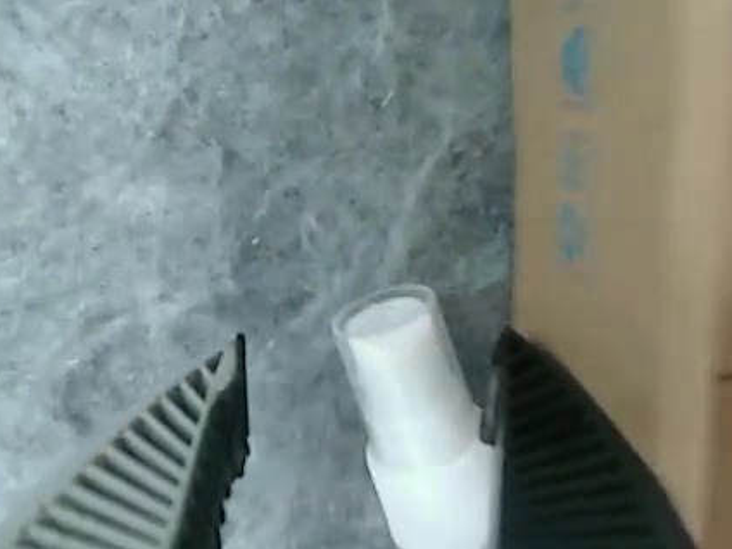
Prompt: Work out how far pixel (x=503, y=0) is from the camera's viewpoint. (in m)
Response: 0.122

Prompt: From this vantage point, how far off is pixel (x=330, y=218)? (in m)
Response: 0.127

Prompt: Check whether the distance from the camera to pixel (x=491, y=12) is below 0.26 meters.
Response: Yep

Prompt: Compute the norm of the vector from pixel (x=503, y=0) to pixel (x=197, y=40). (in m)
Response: 0.047

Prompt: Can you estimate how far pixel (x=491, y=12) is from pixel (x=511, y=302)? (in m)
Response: 0.048

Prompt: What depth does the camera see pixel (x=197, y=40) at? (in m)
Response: 0.119

